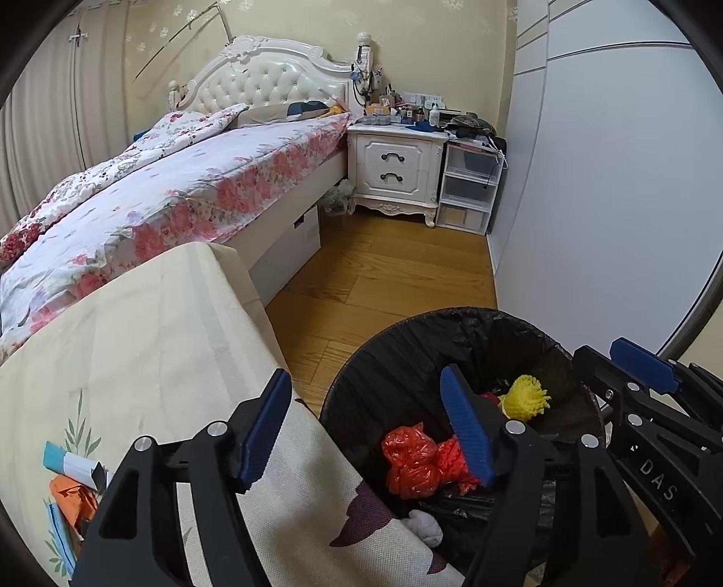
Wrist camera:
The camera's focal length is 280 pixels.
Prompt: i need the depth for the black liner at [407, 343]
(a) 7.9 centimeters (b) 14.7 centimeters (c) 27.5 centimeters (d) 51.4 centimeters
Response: c

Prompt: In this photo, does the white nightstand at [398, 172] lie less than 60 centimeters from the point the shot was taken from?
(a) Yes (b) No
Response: b

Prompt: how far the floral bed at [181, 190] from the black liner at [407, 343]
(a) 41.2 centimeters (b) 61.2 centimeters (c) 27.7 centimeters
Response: b

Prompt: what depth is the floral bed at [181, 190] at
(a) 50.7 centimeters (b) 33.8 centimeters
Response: a

